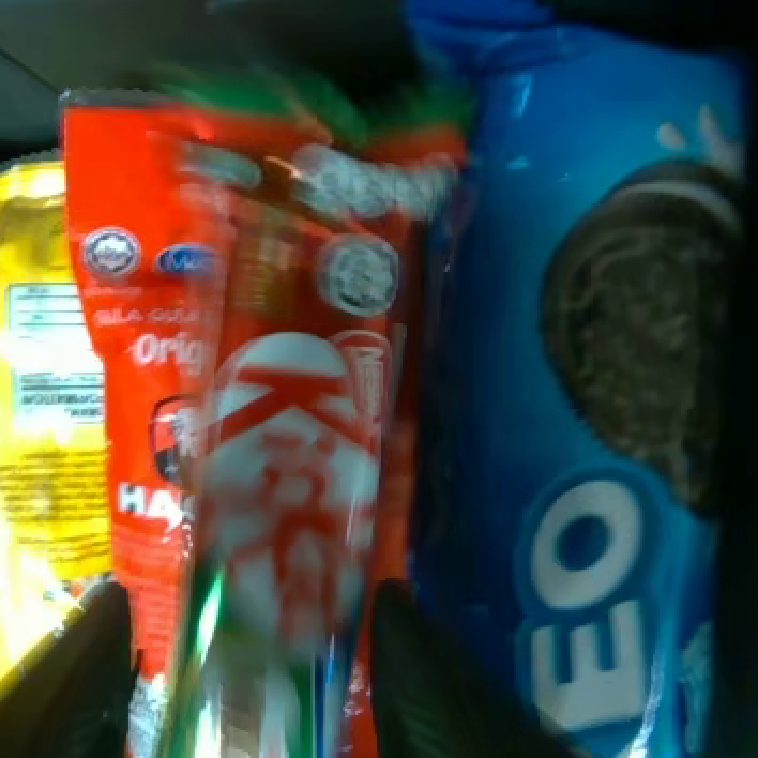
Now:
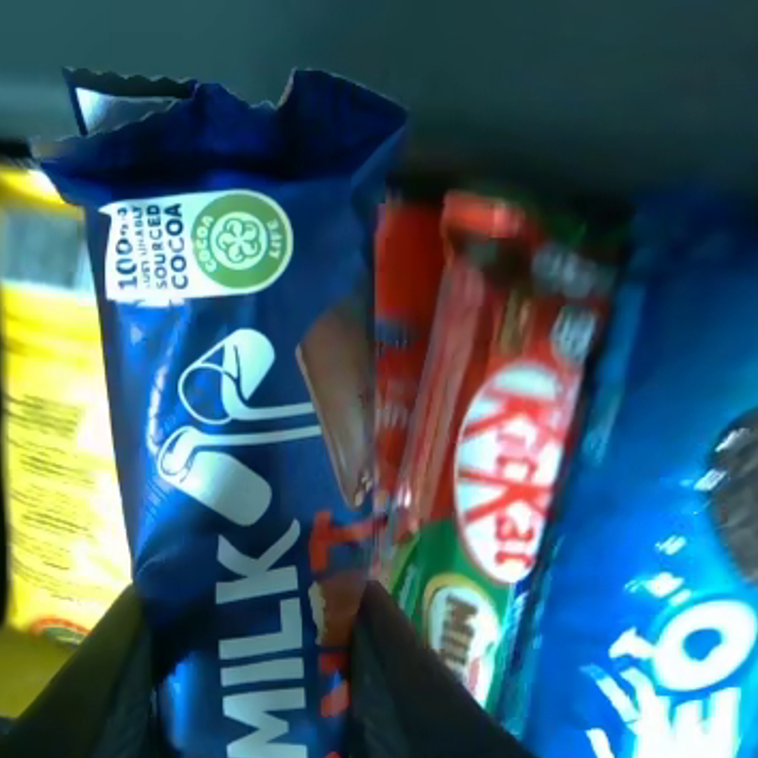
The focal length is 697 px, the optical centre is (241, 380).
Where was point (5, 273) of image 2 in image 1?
out of view
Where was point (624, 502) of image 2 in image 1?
[462, 382]
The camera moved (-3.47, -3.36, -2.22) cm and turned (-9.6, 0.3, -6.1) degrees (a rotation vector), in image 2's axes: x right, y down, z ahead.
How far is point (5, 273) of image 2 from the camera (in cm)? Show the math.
Same point in image 1: out of view, so can't triangulate
Depth ~ 17.1 cm
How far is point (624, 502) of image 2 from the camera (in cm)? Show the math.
Same point in image 1: (462, 382)
Lens distortion: small
With the camera's turn undone = (462, 382) rotated by (9.6, -0.3, 6.1) degrees = (465, 288)
Shift in y = 288 - 502 = -214 px
Pixels from centre = 288 - 380 = -92 px
Depth = (focal length * move down - pixels from centre * move ahead) / shift = (697 * (-3.36) - (-92) * (-2.22)) / (-214) = (-2341.92 - 204.24) / (-214) = -2546.16 / (-214) = 11.9 cm
